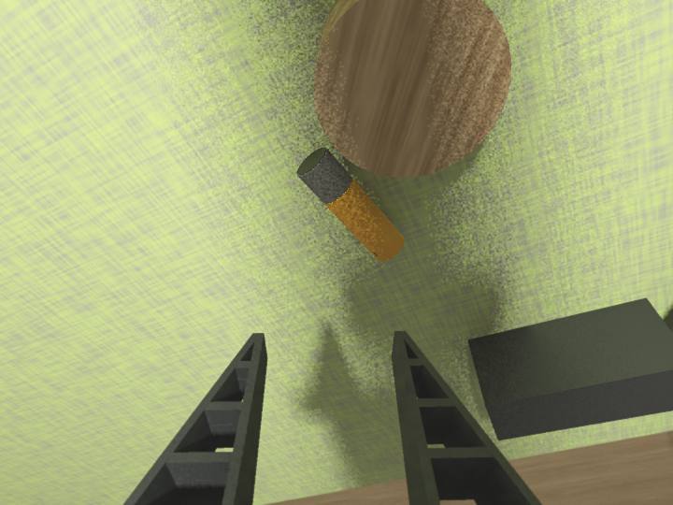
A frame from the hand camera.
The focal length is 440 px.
**Question:** what's the forward distance to pixel (4, 159) from the fingertips along the gripper's pointing direction
(Unit: inches)
**Answer:** 3.0 inches

**Question:** Where does the block sit laterally compared with the fingertips, in inches?
**Answer:** right by 4.3 inches

**Question:** How far off is the cylinder from the hand's fingertips, in inches?
**Answer:** 2.9 inches

**Question:** How far does the battery sit to either side of the jaws, in inches?
**Answer:** right by 0.3 inches

